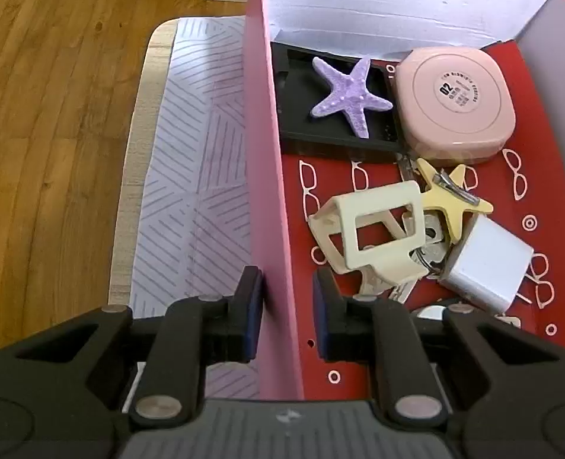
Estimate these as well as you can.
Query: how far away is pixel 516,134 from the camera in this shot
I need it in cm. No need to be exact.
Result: It's roughly 25 centimetres from the lens.
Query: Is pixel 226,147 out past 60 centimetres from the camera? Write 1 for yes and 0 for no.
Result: 0
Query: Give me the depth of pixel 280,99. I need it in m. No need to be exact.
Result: It's roughly 0.22 metres from the lens.
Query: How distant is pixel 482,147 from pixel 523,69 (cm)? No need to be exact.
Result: Best guess: 8 centimetres.
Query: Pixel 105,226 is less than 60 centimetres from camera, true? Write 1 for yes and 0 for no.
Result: 0
